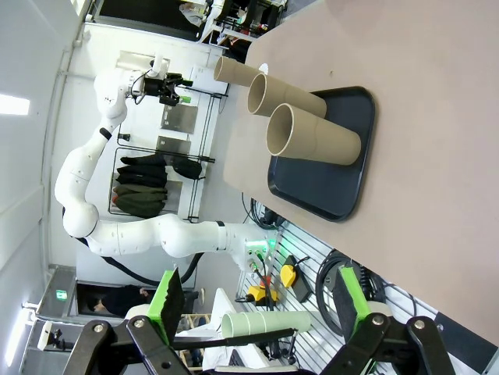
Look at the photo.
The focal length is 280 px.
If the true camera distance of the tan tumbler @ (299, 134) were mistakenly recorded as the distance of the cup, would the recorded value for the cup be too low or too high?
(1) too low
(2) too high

1

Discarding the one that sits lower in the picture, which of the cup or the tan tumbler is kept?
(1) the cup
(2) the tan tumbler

1

